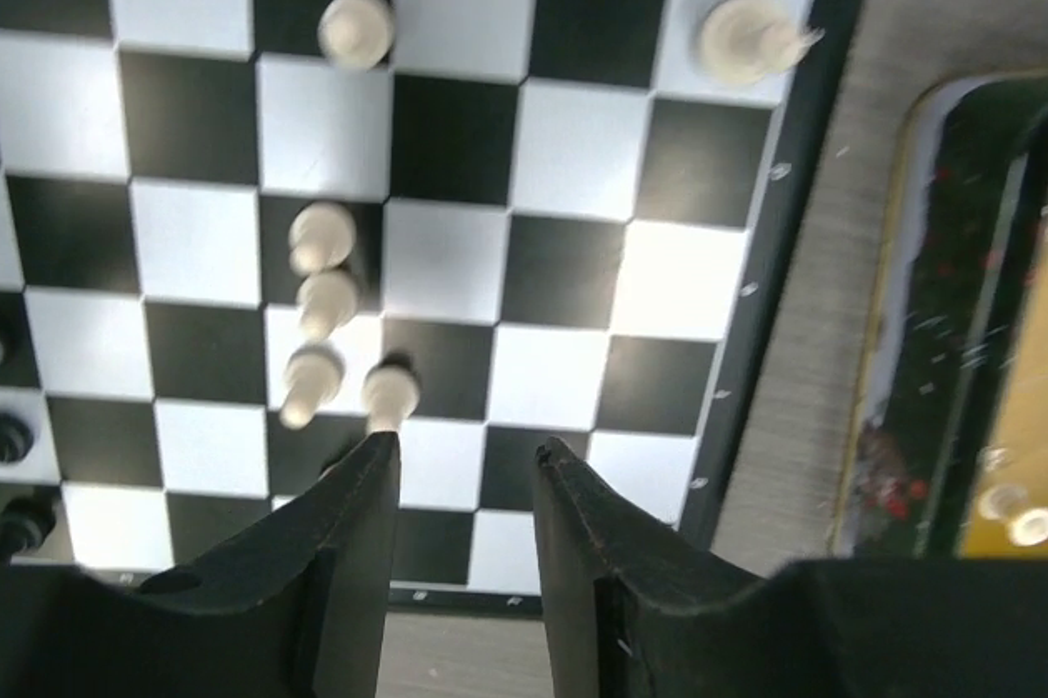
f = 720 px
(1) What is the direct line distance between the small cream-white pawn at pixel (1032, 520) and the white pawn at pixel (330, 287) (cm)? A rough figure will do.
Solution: About 20 cm apart.
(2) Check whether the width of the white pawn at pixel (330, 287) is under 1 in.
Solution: yes
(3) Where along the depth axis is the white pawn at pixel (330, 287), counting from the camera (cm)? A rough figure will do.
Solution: Close to 19 cm.
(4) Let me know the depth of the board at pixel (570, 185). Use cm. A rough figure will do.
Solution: Roughly 18 cm from the viewpoint.
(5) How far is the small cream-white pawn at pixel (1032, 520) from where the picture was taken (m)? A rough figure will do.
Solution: Close to 0.20 m.
